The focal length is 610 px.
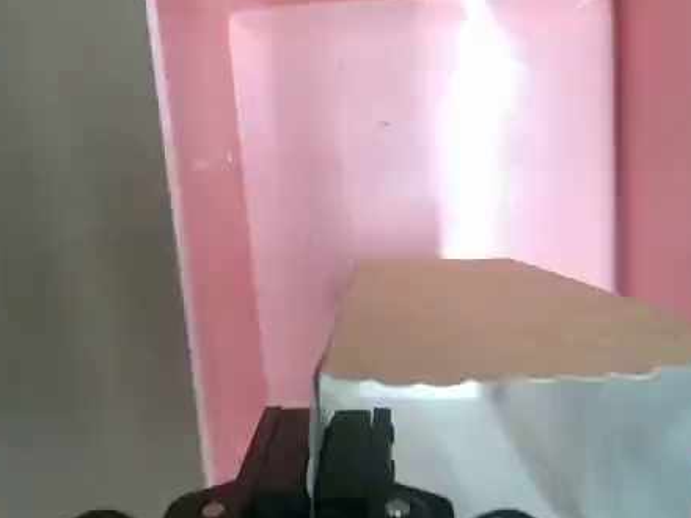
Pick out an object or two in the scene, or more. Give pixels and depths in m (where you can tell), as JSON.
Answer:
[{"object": "carton", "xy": [517, 341]}, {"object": "tray", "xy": [407, 105], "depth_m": 0.342}]

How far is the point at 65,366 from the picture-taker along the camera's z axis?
37.8 cm

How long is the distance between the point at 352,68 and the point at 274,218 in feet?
0.32

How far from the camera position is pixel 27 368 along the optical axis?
1.246 ft

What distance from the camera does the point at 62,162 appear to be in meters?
0.36

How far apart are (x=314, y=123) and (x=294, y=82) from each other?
25 mm

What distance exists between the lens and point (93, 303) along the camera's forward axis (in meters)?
0.37

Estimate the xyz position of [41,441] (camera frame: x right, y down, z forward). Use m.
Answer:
(-0.191, 0.115, 0.388)

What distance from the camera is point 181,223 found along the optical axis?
0.847ft

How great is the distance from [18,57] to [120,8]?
0.07 metres

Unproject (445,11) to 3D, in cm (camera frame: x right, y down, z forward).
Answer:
(5.5, -13.7, 33.2)

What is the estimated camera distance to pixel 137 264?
365 millimetres

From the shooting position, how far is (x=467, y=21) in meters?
0.33

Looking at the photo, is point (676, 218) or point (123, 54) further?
point (123, 54)

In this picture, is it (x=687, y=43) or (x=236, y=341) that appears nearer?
(x=687, y=43)

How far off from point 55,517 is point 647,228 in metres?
0.40

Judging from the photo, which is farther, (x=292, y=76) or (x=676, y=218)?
(x=292, y=76)

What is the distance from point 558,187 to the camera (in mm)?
345
